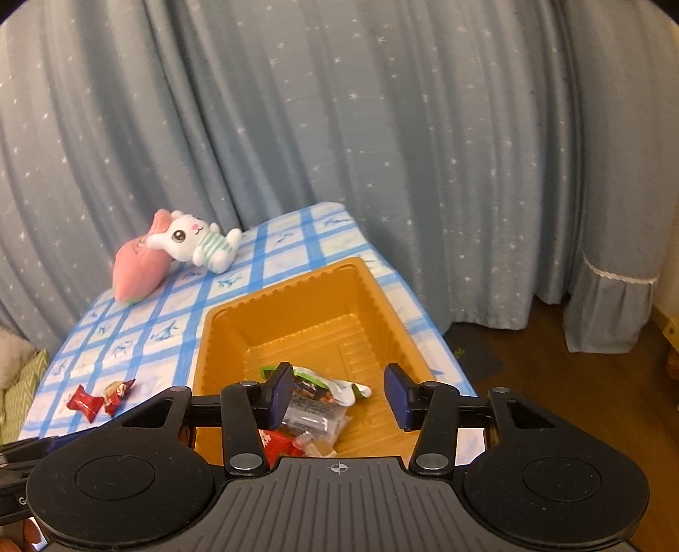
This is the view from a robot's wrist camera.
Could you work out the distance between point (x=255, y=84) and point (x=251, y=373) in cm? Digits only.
70

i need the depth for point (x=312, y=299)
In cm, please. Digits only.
39

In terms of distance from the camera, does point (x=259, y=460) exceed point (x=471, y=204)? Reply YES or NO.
NO

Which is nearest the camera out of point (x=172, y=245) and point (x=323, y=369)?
point (x=323, y=369)

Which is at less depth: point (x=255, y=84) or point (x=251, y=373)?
point (x=251, y=373)

